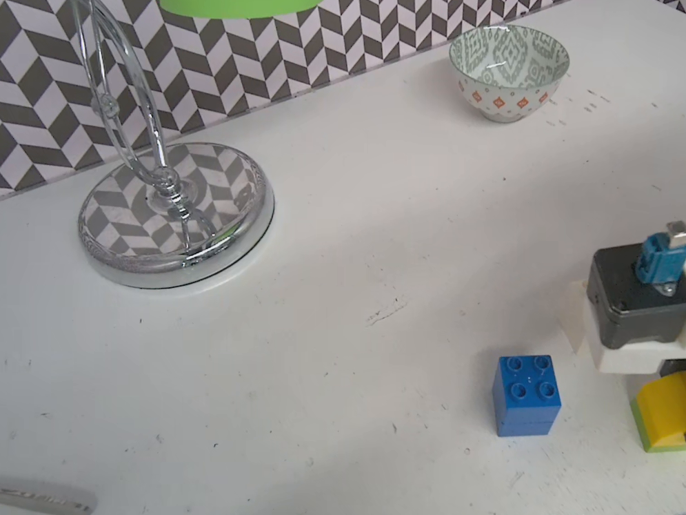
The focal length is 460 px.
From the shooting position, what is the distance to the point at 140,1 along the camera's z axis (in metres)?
0.415

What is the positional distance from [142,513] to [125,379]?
0.082 m

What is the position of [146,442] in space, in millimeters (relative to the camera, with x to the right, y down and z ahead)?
(-112, 102, 293)

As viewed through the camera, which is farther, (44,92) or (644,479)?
(44,92)

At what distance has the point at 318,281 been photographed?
35.1 cm

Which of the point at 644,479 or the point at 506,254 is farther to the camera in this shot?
the point at 506,254

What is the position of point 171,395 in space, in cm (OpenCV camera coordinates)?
(-10.3, 8.1, 30.9)

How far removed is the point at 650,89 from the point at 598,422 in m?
0.384

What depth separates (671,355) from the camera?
17.6 centimetres

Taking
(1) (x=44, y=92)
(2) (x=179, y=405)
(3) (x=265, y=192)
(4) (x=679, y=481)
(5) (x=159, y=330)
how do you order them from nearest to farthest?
(4) (x=679, y=481), (2) (x=179, y=405), (5) (x=159, y=330), (3) (x=265, y=192), (1) (x=44, y=92)

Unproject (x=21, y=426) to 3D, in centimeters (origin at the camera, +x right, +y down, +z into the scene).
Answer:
(-18.8, 9.5, 31.0)

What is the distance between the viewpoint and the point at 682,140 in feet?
1.341

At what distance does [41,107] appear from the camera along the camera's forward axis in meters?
0.431

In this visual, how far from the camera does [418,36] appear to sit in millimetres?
550

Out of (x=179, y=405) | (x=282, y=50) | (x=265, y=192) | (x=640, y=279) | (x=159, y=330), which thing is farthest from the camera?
(x=282, y=50)

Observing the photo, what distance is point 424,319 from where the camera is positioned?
0.320 m

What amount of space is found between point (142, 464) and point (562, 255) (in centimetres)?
31.1

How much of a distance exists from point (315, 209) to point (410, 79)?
0.688 ft

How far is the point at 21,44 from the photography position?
0.401m

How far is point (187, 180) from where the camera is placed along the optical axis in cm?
39.7

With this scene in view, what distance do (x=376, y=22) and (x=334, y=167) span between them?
19.3 centimetres

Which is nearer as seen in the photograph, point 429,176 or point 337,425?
point 337,425

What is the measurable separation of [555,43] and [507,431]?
13.98 inches
